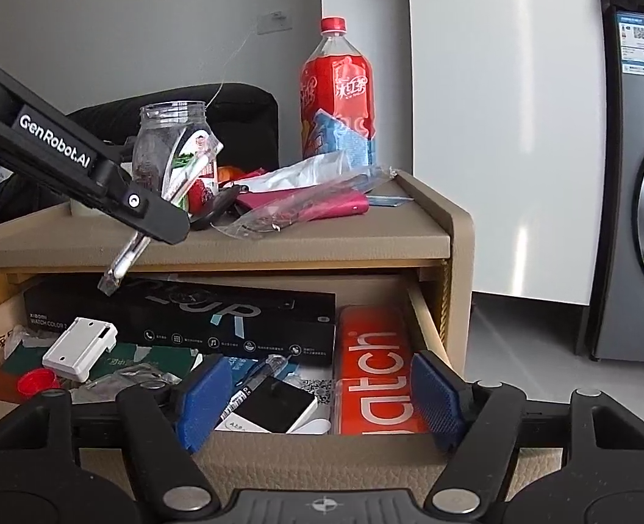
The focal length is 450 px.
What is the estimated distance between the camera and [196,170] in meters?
0.368

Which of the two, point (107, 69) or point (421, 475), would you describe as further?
point (107, 69)

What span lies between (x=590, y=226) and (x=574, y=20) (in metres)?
0.463

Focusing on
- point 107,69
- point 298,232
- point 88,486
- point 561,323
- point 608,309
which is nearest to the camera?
point 88,486

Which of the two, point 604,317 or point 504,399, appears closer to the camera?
point 504,399

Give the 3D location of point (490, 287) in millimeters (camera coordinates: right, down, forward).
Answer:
(408, 63, 1048)

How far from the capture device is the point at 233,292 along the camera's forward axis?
14.84 inches

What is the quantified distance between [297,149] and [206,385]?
177.0cm

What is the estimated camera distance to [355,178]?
0.391m

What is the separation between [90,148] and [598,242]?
1.030 meters

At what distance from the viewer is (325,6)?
113.0 centimetres

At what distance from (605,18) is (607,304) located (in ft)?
2.078

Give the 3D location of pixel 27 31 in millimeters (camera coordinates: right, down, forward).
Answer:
(-2086, -1629, 2412)

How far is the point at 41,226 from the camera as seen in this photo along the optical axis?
0.425 metres

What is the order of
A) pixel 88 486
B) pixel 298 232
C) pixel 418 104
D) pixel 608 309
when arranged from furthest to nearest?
pixel 418 104
pixel 608 309
pixel 298 232
pixel 88 486

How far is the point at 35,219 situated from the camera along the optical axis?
1.408 feet

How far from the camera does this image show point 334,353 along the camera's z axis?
342 millimetres

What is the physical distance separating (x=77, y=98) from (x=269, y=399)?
270.8 centimetres

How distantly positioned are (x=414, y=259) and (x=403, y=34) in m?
0.961

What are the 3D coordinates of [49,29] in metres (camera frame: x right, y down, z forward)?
(-1.776, -1.514, 2.293)

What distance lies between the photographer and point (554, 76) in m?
0.838

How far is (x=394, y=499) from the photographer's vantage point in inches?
2.23
